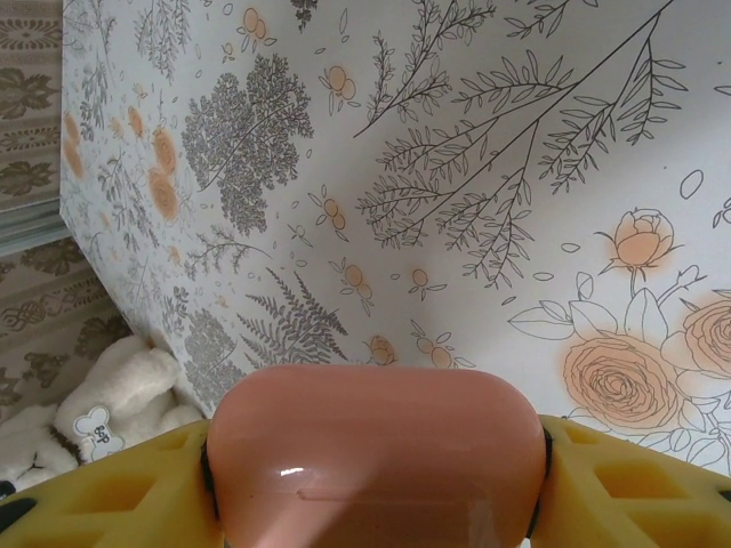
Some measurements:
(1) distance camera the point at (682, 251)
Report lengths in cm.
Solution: 13
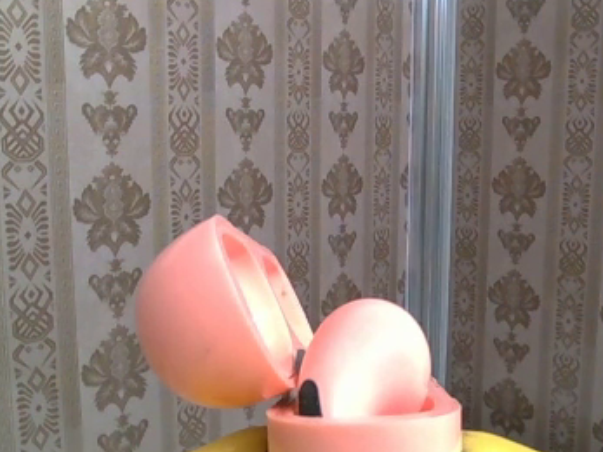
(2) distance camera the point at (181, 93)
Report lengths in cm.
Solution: 60
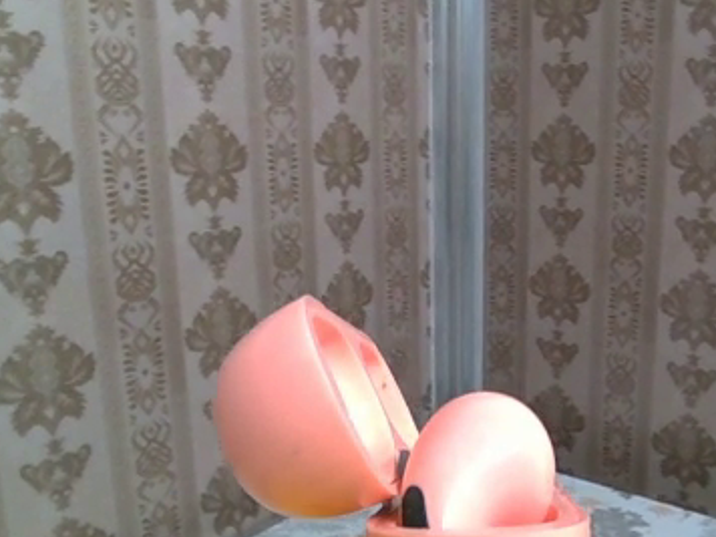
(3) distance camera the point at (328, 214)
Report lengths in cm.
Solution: 71
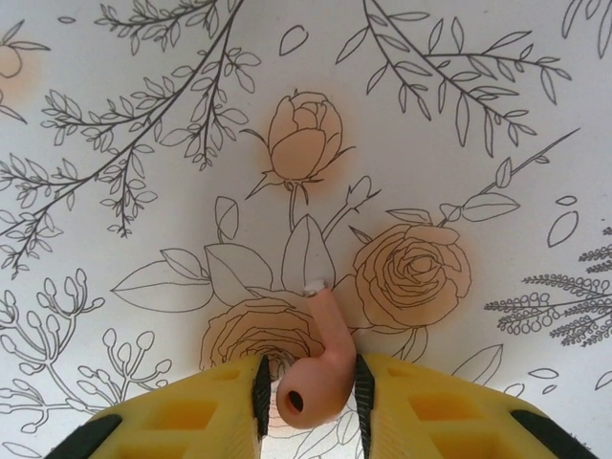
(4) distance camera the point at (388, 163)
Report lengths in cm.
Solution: 8
